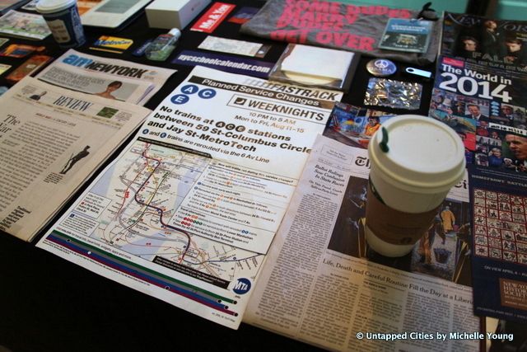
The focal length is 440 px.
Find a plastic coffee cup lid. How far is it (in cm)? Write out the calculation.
Location: (418, 154)
Endpoints: (370, 141), (464, 166)
Size in pixels = sqrt((464 - 370)^2 + (166 - 141)^2) = 97 px
Physical size: about 9.0 cm
Distance = focal length * physical size / size in pixels = 440 * 9.0 / 97 = 40.8 cm
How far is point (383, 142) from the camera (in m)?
0.41
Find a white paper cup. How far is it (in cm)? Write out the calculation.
Location: (410, 180)
Endpoints: (384, 255), (430, 118)
Size in pixels = sqrt((430 - 384)^2 + (255 - 118)^2) = 145 px
Physical size: about 13.7 cm
Distance = focal length * physical size / size in pixels = 440 * 13.7 / 145 = 41.6 cm
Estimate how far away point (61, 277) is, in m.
0.56
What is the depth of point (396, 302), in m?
0.48
